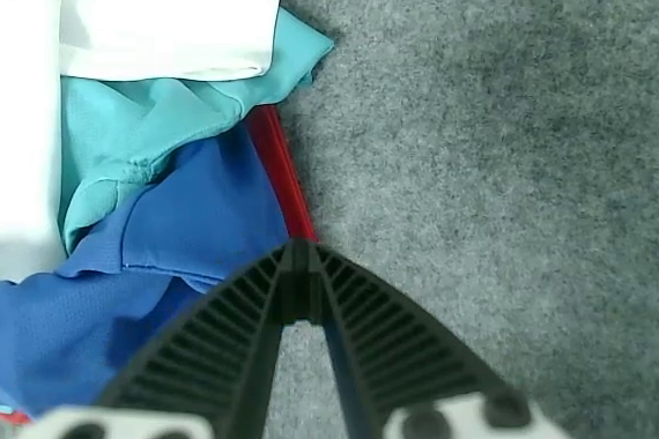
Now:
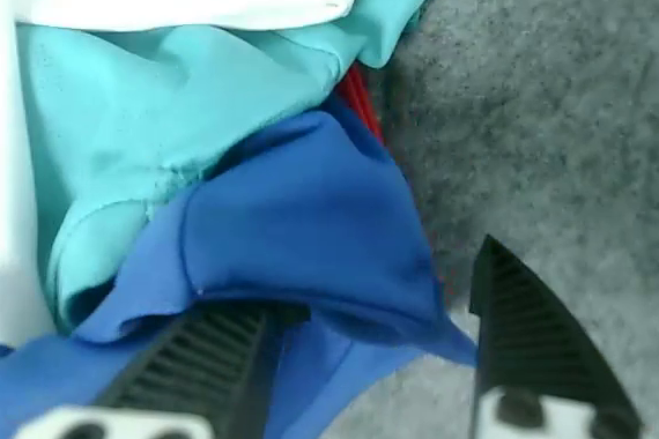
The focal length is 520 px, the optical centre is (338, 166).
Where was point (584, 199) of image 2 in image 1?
[411, 192]
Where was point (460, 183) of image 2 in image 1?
[337, 182]
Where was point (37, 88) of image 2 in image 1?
[71, 115]
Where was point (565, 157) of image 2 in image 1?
[400, 167]
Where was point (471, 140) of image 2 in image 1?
[344, 155]
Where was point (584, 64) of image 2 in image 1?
[410, 111]
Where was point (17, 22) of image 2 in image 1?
[61, 75]
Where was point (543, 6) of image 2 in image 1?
[386, 75]
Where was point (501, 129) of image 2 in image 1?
[362, 149]
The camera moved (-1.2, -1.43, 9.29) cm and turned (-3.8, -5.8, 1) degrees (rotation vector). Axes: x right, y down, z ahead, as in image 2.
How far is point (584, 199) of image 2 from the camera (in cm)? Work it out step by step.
Same point in image 1: (411, 192)
Lens distortion: small
Corrected for the turn = (411, 192) rotated by (3.8, 5.8, -1) degrees = (466, 156)
Disparity in x = 466 - 584 = -118 px
Pixels from centre = 466 - 338 = 128 px
Depth = (focal length * move right - pixels from centre * move ahead) / disparity = (520 * (-1.2) - 128 * 9.29) / (-118) = (-624 - 1189.12) / (-118) = -1813.12 / (-118) = 15.4 cm
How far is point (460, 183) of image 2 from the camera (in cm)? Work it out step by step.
Same point in image 1: (337, 182)
Lens distortion: small
Corrected for the turn = (337, 182) rotated by (3.8, 5.8, -1) degrees = (390, 147)
Disparity in x = 390 - 460 = -70 px
Pixels from centre = 390 - 338 = 52 px
Depth = (focal length * move right - pixels from centre * move ahead) / disparity = (520 * (-1.2) - 52 * 9.29) / (-70) = (-624 - 483.08) / (-70) = -1107.08 / (-70) = 15.8 cm
